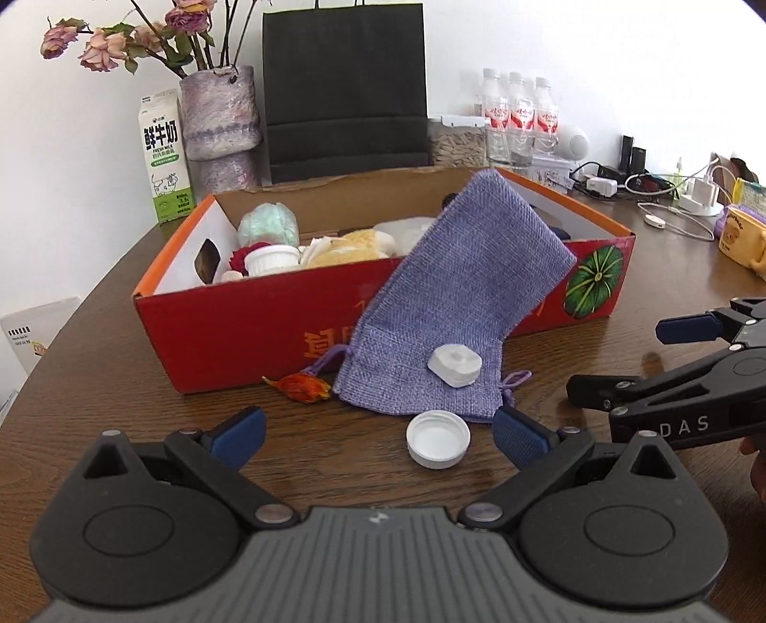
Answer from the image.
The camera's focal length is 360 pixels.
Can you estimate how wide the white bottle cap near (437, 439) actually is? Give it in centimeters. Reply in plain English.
The white bottle cap near (437, 439) measures 3.0cm across.
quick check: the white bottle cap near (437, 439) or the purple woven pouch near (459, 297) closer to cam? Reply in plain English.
In this photo, of the white bottle cap near (437, 439) and the purple woven pouch near (459, 297), the one closer to the camera is the white bottle cap.
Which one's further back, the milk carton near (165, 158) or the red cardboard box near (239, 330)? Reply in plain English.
Of the milk carton near (165, 158) and the red cardboard box near (239, 330), the camera is farther from the milk carton.
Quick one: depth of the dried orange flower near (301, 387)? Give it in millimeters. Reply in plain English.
The z-distance from the camera to the dried orange flower near (301, 387) is 187mm.
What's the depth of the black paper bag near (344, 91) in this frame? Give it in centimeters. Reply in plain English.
The black paper bag near (344, 91) has a depth from the camera of 46.6cm.
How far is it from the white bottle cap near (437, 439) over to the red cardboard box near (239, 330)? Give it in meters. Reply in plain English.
A string stretched from the white bottle cap near (437, 439) to the red cardboard box near (239, 330) would measure 0.113m.
